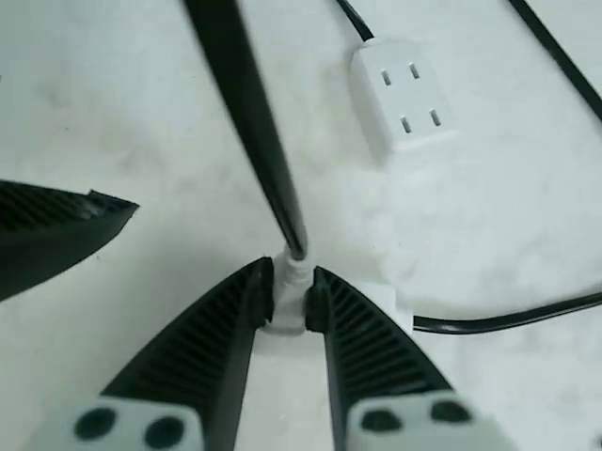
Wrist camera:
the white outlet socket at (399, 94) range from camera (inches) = 6.5
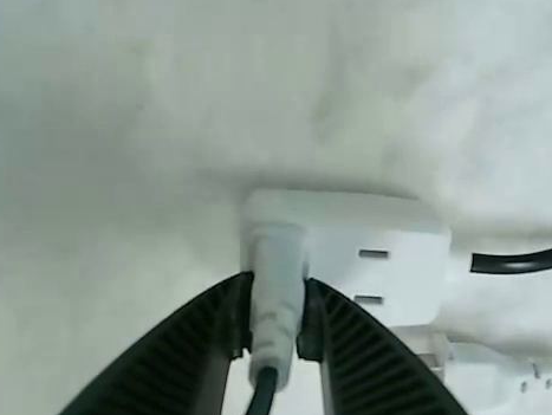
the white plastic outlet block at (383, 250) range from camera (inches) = 5.6
